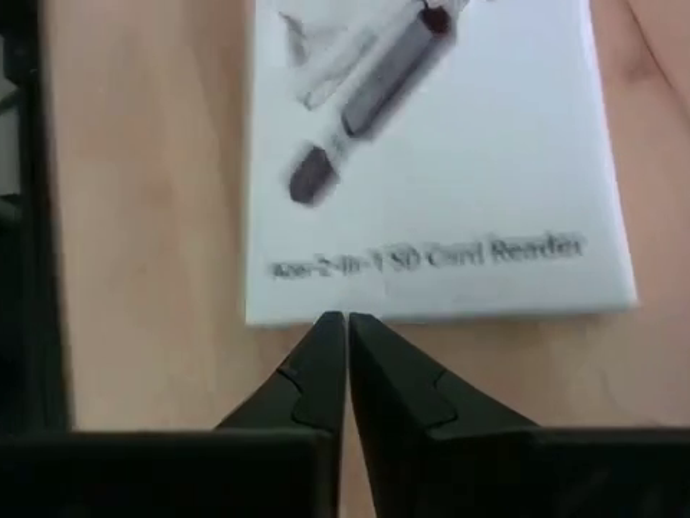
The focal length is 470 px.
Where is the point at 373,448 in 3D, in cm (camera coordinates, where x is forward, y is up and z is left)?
(8.5, -3.4, -0.5)

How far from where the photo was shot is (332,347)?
0.280ft

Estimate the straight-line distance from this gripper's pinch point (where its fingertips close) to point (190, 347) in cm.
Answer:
4.8

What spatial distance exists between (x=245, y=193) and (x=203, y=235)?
0.056 feet

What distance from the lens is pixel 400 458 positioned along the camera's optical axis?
0.071 meters

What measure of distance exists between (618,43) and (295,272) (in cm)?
9.2

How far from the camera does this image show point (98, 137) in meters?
0.159

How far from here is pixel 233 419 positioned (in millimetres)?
60

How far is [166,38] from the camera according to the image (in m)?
0.157

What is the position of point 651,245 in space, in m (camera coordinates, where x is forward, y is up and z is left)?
(0.099, 0.003, -0.062)

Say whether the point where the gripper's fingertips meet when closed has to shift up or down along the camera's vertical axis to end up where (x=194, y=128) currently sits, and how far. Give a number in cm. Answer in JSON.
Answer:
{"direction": "up", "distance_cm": 5.9}

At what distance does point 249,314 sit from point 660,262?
0.090 metres

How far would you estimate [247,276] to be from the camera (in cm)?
12.0

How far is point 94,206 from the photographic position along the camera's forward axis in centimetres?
15.2

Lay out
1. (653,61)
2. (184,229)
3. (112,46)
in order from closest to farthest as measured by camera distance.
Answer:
(653,61) < (184,229) < (112,46)

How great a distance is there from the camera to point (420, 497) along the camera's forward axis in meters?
0.063

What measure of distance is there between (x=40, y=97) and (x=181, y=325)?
119 mm

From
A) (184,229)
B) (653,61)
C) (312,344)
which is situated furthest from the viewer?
(184,229)

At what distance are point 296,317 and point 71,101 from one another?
0.420ft

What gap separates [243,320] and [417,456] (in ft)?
0.229

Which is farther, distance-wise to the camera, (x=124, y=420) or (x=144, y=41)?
(x=144, y=41)

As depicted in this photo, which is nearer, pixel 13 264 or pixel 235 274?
pixel 235 274

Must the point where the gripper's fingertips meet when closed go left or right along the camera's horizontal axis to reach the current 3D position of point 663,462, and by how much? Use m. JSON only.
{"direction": "right", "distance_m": 0.021}

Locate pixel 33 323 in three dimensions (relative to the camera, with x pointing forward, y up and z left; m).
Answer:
(0.147, -0.021, 0.103)

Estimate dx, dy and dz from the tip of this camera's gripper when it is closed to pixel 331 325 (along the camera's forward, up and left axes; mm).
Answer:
(-13, 4, 5)

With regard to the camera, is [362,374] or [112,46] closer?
[362,374]

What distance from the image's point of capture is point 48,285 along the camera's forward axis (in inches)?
5.84
